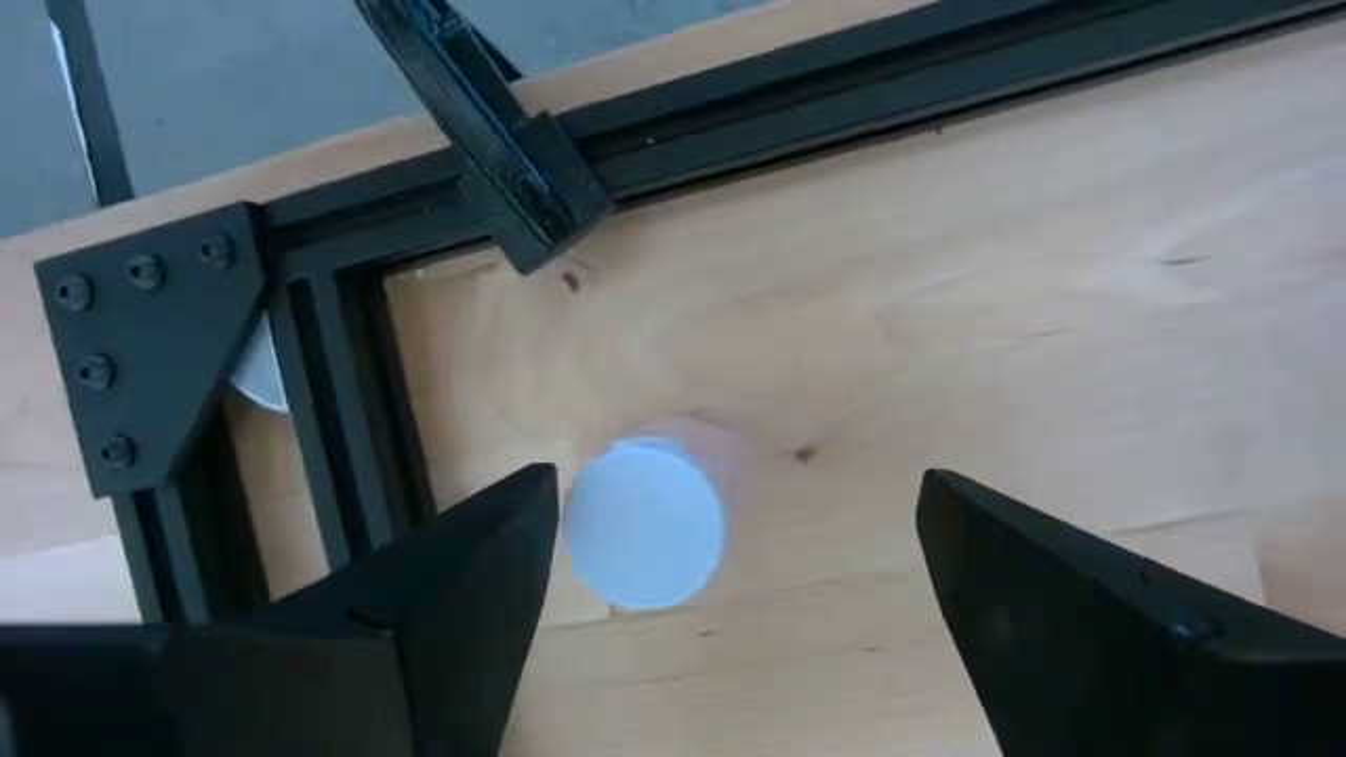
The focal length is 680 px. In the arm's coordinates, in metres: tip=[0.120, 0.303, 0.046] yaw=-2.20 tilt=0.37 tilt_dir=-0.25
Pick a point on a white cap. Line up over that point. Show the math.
White cap: at (646, 507)
Going straight down, the gripper lands at: (742, 504)
Error right in the picture ≈ -0.014 m
Error up in the picture ≈ 0.001 m
Picture right, in the arm's axes = (cos(yaw), sin(yaw)) = (cos(-2.20), sin(-2.20)) = (-0.589, -0.808)
Picture up, in the arm's axes = (-sin(yaw), cos(yaw)) = (0.808, -0.589)
Move = error right * picture right + error up * picture up = -0.014 * (-0.589, -0.808) + 0.001 * (0.808, -0.589) = (0.009, 0.011) m
Goal = tip + move = (0.120, 0.303) + (0.009, 0.011) = (0.129, 0.314) m
Distance to move = sqrt(0.009^2 + 0.011^2) = 0.014 m
Lined up before moving (within 0.02 m)? 0.014 < 0.02, so yes
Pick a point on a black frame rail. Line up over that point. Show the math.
Black frame rail: at (156, 297)
Going straight down, the gripper lands at: (742, 504)
Error right in the picture ≈ -0.141 m
Error up in the picture ≈ 0.041 m
Picture right, in the arm's axes = (cos(yaw), sin(yaw)) = (cos(-2.20), sin(-2.20)) = (-0.589, -0.808)
Picture up, in the arm's axes = (-sin(yaw), cos(yaw)) = (0.808, -0.589)
Move = error right * picture right + error up * picture up = -0.141 * (-0.589, -0.808) + 0.041 * (0.808, -0.589) = (0.116, 0.090) m
Goal = tip + move = (0.120, 0.303) + (0.116, 0.090) = (0.236, 0.393) m
Distance to move = sqrt(0.116^2 + 0.090^2) = 0.147 m
Lined up before moving (within 0.02 m)? 0.147 >= 0.02, so no
